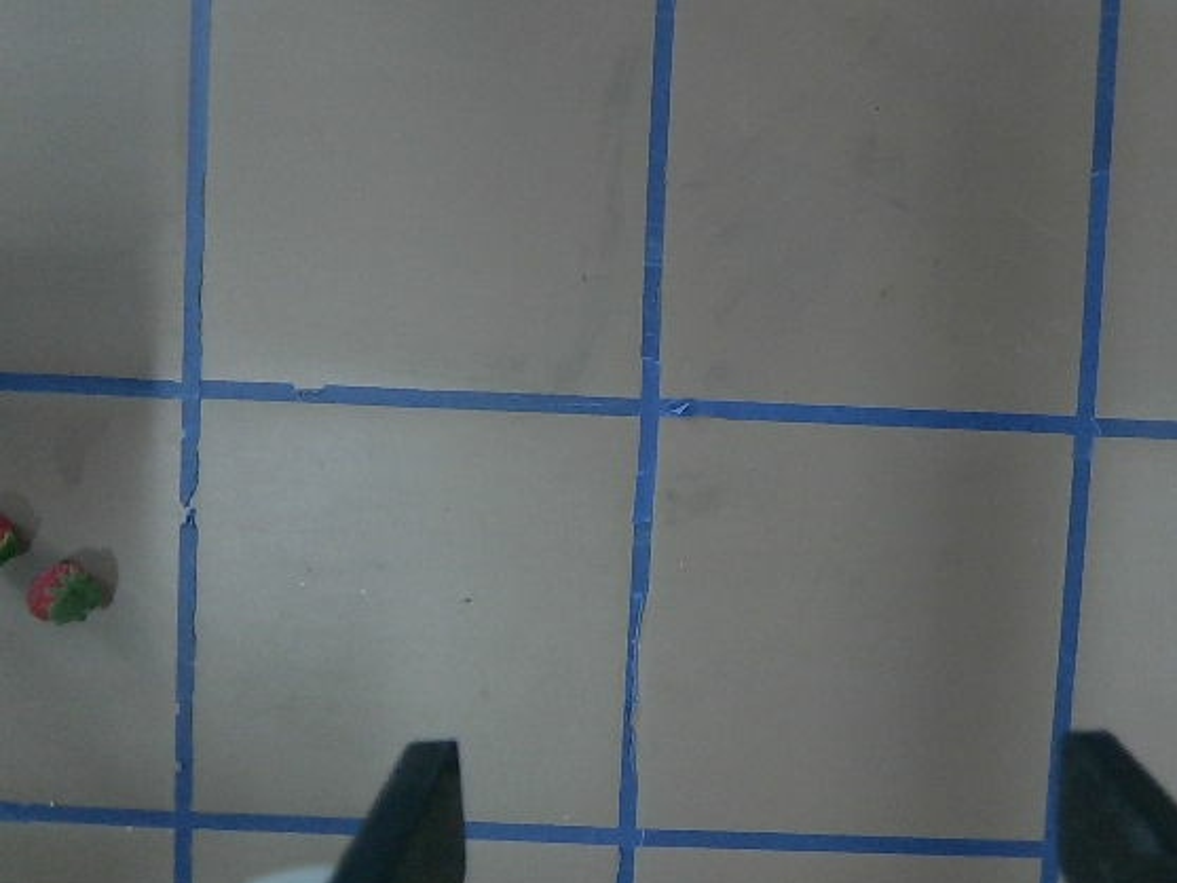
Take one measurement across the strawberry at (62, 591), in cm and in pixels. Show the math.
Physical size ~ 3.1 cm
Edge pixels: (48, 571), (82, 619)
Size in pixels = sqrt((82 - 48)**2 + (619 - 571)**2) = 59 px
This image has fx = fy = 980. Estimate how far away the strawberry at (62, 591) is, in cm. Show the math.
Distance = focal length * physical size / size in pixels = 980 * 3.1 / 59 = 51.5 cm
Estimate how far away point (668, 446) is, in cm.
52.9
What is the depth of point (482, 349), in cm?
52.4
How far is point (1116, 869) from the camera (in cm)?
12.6
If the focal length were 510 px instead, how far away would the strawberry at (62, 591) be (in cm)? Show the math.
Distance = focal length * physical size / size in pixels = 510 * 3.1 / 59 = 26.8 cm
